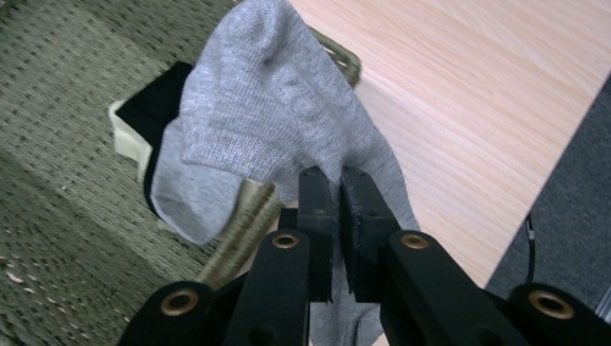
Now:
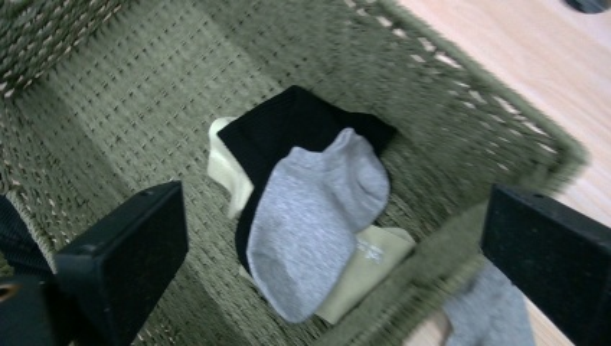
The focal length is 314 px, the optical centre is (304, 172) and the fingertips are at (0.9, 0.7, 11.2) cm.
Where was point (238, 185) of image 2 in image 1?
[142, 152]
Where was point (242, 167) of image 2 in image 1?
[142, 136]
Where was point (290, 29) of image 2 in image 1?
[169, 16]
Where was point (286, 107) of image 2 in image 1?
[173, 81]
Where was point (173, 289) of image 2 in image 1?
[103, 257]
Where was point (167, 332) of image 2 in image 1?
[104, 294]
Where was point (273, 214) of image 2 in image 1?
[172, 166]
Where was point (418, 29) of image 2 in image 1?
out of view
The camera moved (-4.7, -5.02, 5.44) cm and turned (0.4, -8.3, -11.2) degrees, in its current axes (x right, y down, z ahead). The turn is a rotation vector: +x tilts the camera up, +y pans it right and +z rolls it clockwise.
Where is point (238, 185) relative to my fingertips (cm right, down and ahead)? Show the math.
Match in image 1: (142, 152)
Lens distortion: small
Without the rotation = (142, 152) rotated by (-0.4, 8.3, 11.2) degrees = (202, 130)
Disparity in y = 130 − 185 = -55 px
Pixels from centre = 130 − 172 = -42 px
Depth = (focal length × move down − pixels from centre × move ahead) ÷ disparity = (314 × (-5.02) − (-42) × 5.44) ÷ (-55) = (-1576.28 − (-228.48)) ÷ (-55) = -1347.8 ÷ (-55) = 24.5 cm
Right of the camera = (x − centre x) × depth ÷ focal length = (238 − 304) × 24.5 ÷ 314 = -5.1 cm
Down from the camera = (y − centre y) × depth ÷ focal length = (185 − 172) × 24.5 ÷ 314 = 1.0 cm
From the fingertips = (right, down, depth) − fingertips = (-5.1, 1.0, 24.5) − (0.9, 0.7, 11.2) = (-6.0, 0.3, 13.3) cm
Between the fingers? no
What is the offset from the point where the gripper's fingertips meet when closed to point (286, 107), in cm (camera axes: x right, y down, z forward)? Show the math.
Match in image 1: (173, 81)
Lens distortion: small
Without the rotation = (173, 81) rotated by (-0.4, 8.3, 11.2) degrees = (242, 69)
Disparity in x = 242 − 286 = -44 px
Pixels from centre = 242 − 304 = -62 px
Depth = (focal length × move right − pixels from centre × move ahead) ÷ disparity = (314 × (-4.7) − (-62) × 5.44) ÷ (-44) = (-1475.8 − (-337.28)) ÷ (-44) = -1138.52 ÷ (-44) = 25.9 cm
Right of the camera = (x − centre x) × depth ÷ focal length = (286 − 304) × 25.9 ÷ 314 = -1.5 cm
Down from the camera = (y − centre y) × depth ÷ focal length = (107 − 172) × 25.9 ÷ 314 = -5.4 cm
From the fingertips = (right, down, depth) − fingertips = (-1.5, -5.4, 25.9) − (0.9, 0.7, 11.2) = (-2.4, -6.1, 14.7) cm
Between the fingers? no
